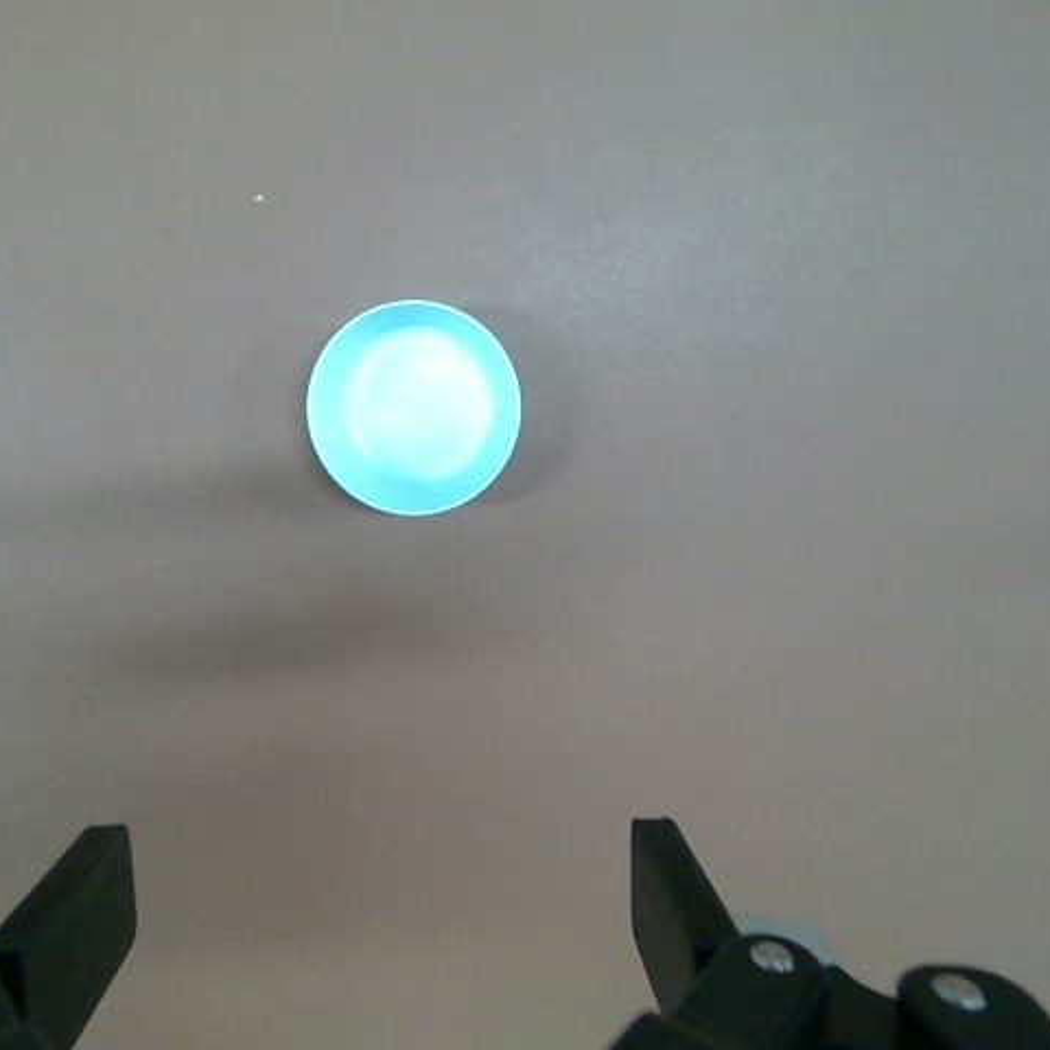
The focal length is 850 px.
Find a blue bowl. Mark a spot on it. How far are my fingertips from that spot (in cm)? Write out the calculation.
Where the fingertips would meet: pixel (382, 836), depth ≈ 16.4 cm
Blue bowl: pixel (416, 392), depth ≈ 51.1 cm
Forward = object depth − fingertip depth = 51.1 − 16.4 = 34.7 cm
Right of the fingertips ≈ -0.2 cm
Down from the fingertips ≈ -14.2 cm
Straight-line distance = √(forward² + right² + down²) = √(34.7² + (-0.2)² + (-14.2)²) = 37.5 cm
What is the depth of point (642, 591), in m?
0.532
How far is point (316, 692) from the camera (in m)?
0.554
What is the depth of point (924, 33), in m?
0.465
